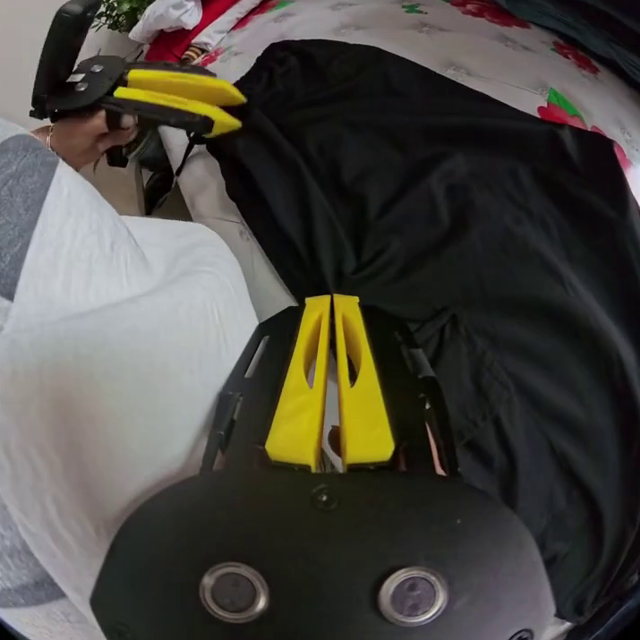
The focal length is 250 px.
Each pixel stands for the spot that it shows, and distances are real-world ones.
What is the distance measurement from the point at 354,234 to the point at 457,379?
0.143 meters

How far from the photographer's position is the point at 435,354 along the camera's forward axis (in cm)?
18.0

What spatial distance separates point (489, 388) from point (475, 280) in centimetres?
8.6

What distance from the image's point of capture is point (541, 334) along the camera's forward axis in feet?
0.511

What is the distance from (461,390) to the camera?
0.173m

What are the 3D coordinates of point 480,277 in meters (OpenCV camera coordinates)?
(0.129, -0.032, 0.177)

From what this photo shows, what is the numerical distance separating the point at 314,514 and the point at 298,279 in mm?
186

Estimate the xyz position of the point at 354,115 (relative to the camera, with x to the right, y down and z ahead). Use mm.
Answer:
(35, -207, 203)

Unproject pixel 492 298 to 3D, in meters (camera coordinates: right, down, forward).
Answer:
(0.136, -0.015, 0.170)

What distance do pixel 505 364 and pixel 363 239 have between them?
154 mm

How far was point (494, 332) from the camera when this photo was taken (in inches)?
6.59

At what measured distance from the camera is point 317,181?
21.1 cm

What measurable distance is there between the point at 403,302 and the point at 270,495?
169mm

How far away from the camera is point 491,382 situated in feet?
0.552

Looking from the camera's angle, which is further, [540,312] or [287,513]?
[540,312]

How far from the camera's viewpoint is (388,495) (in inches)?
1.81

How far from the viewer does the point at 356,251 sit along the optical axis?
20.1 cm

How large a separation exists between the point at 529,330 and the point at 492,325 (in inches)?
1.31

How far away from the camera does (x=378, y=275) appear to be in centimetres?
19.5
